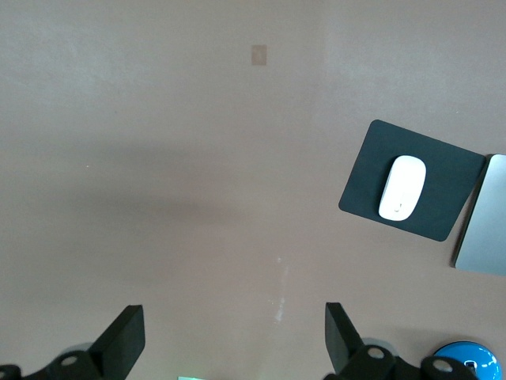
[request] how much the gripper must go left-right, up-down and front-back for touching the mouse (centimeters)?
[reply] right: 25.0, then up: 4.3, then forward: 34.1
